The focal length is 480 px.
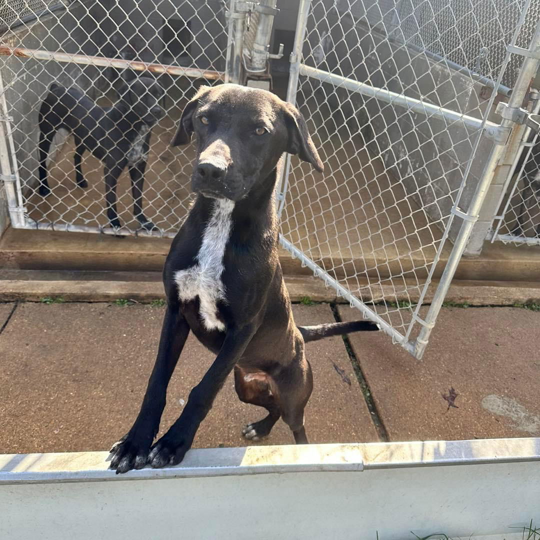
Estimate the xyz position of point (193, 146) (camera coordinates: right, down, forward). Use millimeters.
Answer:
(-857, -1386, 5395)

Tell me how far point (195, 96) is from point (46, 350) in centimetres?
166

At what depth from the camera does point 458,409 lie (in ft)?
8.52

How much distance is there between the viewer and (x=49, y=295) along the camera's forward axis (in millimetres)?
3043

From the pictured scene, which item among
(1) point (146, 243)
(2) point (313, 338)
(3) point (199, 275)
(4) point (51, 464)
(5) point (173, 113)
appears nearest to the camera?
(4) point (51, 464)

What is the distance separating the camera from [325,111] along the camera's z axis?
6.90m

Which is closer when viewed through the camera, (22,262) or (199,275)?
(199,275)

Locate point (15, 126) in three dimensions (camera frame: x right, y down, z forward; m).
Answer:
(-1.83, -1.03, 3.45)

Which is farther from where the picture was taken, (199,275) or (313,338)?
(313,338)

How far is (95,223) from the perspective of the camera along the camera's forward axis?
3.75m

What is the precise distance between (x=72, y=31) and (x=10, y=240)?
128 inches

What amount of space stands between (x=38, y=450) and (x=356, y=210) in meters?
2.82

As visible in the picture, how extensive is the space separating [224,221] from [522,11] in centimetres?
149

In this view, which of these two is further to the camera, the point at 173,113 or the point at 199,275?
the point at 173,113

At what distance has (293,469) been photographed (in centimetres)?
156

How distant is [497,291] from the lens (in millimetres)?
3541

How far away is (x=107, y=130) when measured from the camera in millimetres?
3500

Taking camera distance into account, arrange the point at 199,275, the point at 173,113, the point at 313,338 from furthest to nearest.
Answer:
1. the point at 173,113
2. the point at 313,338
3. the point at 199,275

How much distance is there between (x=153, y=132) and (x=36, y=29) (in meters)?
1.56

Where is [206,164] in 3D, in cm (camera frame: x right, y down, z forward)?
(-20, -33, 148)

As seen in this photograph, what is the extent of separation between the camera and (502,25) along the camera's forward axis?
3.58 metres

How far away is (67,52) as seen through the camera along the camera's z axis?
5340 mm

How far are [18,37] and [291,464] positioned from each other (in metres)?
3.54
